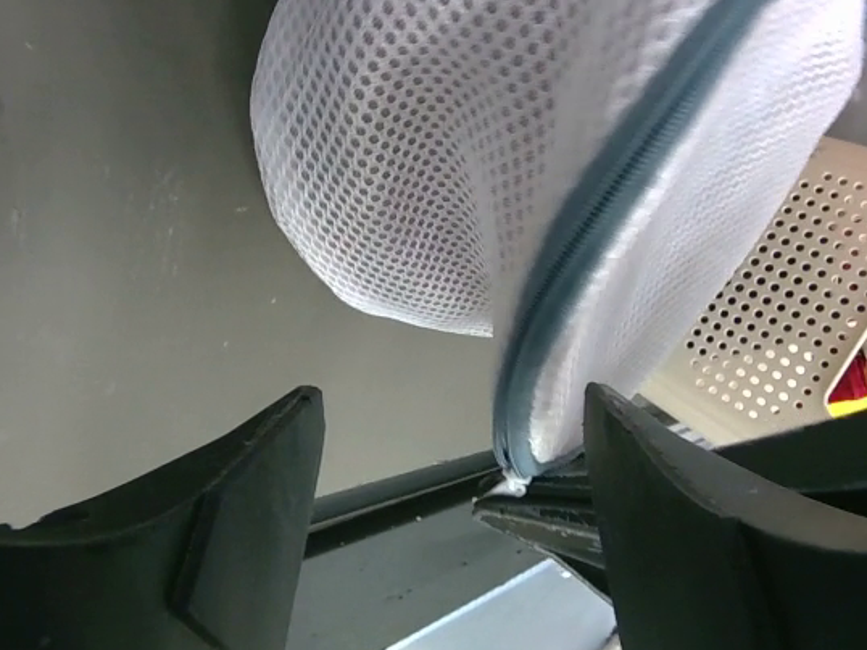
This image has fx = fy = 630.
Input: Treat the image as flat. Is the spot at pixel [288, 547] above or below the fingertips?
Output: below
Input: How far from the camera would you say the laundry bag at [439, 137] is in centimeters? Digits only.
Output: 14.2
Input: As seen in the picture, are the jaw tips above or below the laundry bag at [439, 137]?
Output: below
